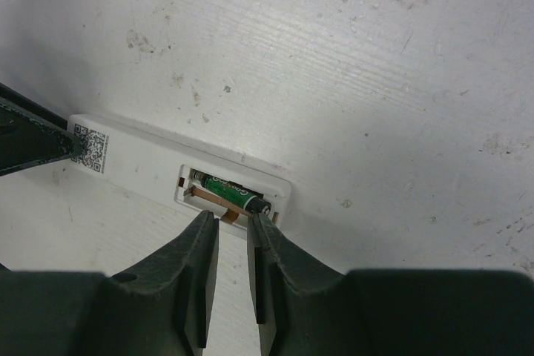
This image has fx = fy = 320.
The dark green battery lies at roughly 18.3 cm from the camera.
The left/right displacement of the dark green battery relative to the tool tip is 0.4 cm left.
